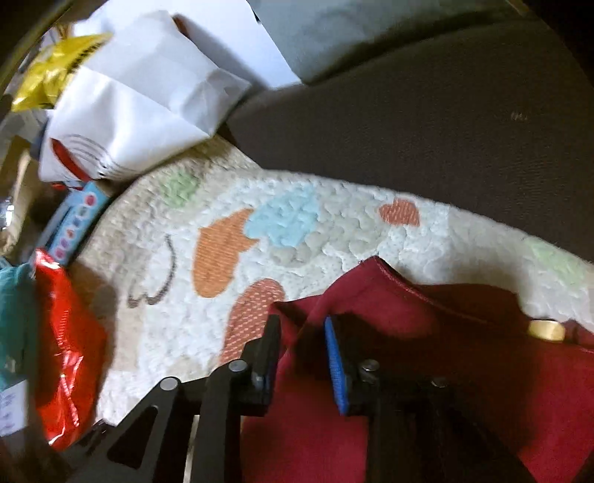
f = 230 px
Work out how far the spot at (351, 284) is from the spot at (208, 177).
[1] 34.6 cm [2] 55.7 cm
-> 1
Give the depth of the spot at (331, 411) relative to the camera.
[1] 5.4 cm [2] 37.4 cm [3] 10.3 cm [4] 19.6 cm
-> 3
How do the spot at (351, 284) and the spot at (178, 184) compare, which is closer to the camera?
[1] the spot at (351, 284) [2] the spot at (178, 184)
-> 1
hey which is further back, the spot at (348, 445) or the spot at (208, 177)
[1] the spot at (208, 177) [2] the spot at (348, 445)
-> 1
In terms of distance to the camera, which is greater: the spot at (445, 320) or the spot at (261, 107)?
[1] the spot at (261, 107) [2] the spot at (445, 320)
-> 1
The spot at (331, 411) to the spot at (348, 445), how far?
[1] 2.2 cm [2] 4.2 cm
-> 1
